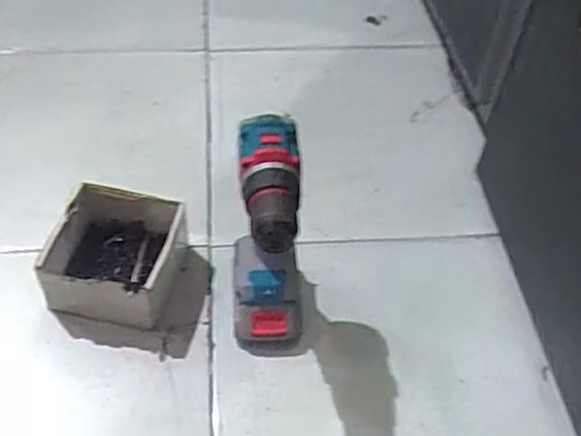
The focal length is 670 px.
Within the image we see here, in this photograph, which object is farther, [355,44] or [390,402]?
[355,44]

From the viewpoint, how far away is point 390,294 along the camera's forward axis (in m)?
0.792

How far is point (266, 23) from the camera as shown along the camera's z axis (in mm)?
1081

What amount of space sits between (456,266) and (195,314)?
32.0cm

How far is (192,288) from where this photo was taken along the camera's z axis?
76.5 cm

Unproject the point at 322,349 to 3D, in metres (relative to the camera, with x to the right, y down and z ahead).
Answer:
(0.035, 0.143, 0.731)

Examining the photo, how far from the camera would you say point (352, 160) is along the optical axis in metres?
0.894

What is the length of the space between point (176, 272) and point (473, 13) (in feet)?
1.969

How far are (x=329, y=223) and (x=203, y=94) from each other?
12.35 inches

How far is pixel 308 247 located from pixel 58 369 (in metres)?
0.317

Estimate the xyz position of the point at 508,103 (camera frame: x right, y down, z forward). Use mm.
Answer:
(281, -147, 880)

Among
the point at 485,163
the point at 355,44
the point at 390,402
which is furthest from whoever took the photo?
the point at 355,44

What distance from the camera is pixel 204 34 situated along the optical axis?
3.587 ft

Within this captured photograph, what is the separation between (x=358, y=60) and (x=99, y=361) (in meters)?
0.609

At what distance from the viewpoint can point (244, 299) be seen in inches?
28.17

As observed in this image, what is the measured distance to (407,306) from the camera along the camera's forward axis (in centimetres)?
78.0

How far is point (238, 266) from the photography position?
0.725 metres

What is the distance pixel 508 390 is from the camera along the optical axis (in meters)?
0.703

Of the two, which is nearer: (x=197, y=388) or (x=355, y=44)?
(x=197, y=388)

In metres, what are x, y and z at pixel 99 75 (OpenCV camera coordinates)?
(-0.280, -0.208, 0.979)

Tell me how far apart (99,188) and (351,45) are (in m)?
0.498

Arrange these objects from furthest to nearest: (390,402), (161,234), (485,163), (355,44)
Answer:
(355,44) > (485,163) > (161,234) > (390,402)

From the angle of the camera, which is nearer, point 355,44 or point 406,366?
point 406,366
